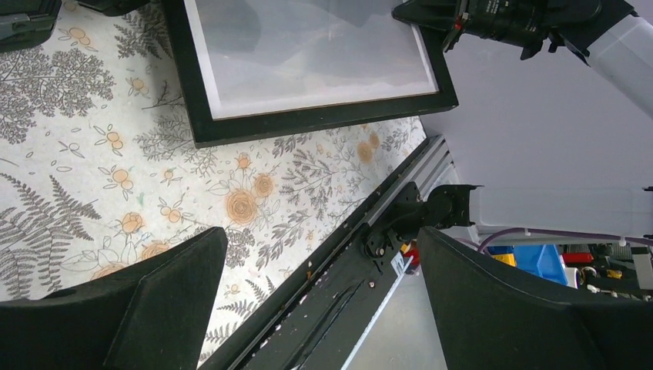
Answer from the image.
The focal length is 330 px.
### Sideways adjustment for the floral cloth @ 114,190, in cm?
Estimate: 19.0 cm left.

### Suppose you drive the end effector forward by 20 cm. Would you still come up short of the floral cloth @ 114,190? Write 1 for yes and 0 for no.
0

